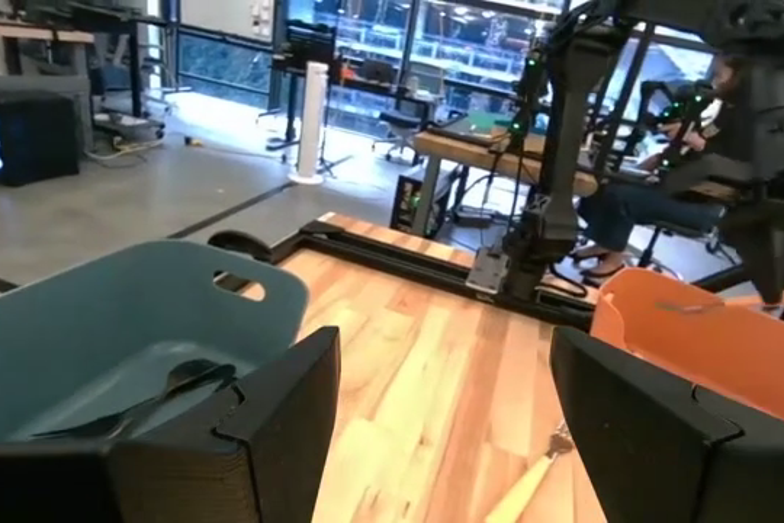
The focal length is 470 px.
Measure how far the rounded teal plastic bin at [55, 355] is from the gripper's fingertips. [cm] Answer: 40.5 cm
